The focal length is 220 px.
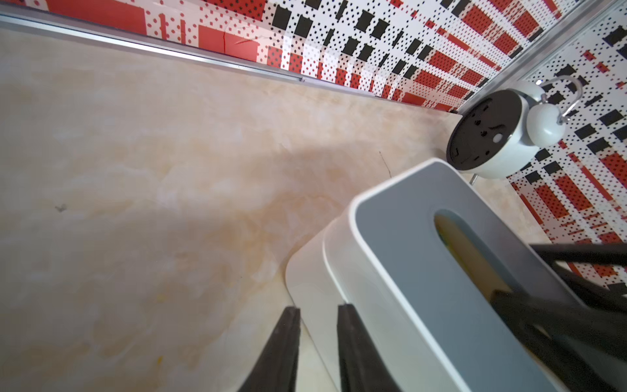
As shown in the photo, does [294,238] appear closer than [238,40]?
Yes

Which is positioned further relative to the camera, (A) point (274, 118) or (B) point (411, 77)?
(B) point (411, 77)

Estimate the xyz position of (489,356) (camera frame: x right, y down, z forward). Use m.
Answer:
(0.069, 0.061, 0.088)

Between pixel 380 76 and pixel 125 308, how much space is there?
428 millimetres

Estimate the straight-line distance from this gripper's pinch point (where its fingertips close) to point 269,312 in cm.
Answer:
6.1

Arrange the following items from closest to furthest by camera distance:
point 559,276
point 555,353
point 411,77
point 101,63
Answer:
1. point 555,353
2. point 559,276
3. point 101,63
4. point 411,77

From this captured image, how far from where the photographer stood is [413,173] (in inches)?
5.35

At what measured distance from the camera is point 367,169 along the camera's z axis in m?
0.261

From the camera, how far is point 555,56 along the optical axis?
1.432ft

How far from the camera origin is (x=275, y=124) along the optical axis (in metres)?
0.226

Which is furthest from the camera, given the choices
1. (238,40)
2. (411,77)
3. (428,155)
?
(411,77)

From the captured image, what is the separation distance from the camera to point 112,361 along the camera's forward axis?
0.340 ft

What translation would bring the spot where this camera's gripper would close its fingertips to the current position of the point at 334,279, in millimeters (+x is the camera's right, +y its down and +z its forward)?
(9, -13, 9)

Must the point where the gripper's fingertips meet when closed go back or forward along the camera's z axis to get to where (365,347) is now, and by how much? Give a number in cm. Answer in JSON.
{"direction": "back", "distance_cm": 2.6}

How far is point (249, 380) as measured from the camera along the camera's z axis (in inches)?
2.30

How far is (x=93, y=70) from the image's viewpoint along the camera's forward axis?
16.5 cm

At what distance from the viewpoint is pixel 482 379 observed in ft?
0.270

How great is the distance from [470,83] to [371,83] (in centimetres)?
26.5

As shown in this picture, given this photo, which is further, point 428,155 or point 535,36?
point 535,36

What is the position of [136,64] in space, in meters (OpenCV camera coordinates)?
(-0.151, -0.101, 0.184)

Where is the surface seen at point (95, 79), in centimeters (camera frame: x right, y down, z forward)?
(-16.3, -7.9, 16.2)

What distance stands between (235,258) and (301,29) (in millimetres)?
280

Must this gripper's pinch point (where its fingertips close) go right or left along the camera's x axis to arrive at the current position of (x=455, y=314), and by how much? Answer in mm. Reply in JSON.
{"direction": "right", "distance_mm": 58}

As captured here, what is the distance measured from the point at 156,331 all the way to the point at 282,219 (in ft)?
0.321

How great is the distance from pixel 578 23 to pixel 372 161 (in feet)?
1.595

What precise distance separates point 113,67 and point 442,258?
0.859 feet

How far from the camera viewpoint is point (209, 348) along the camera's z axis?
0.122 m
